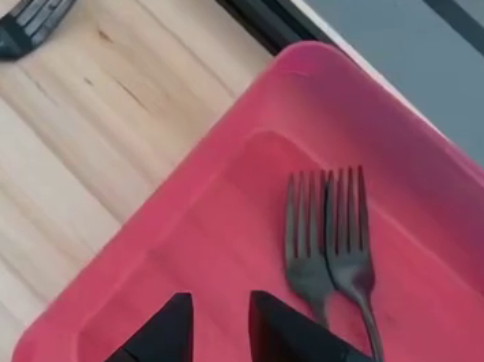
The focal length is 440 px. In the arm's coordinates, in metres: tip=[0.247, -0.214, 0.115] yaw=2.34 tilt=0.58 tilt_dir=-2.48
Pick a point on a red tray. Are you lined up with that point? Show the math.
Red tray: at (160, 283)
Spot straight below the gripper: (188, 321)
Error right in the picture ≈ -0.015 m
Error up in the picture ≈ 0.019 m
Picture right, in the arm's axes = (cos(yaw), sin(yaw)) = (cos(2.34), sin(2.34)) = (-0.696, 0.718)
Picture up, in the arm's axes = (-sin(yaw), cos(yaw)) = (-0.718, -0.696)
Move = error right × picture right + error up × picture up = -0.015 × (-0.696, 0.718) + 0.019 × (-0.718, -0.696) = (-0.003, -0.024) m
Goal = tip + move = (0.247, -0.214) + (-0.003, -0.024) = (0.244, -0.238) m
Distance to move = √((-0.003)² + (-0.024)²) = 0.024 m
Lined up (within 0.02 m)? 0.024 ≥ 0.02, so no
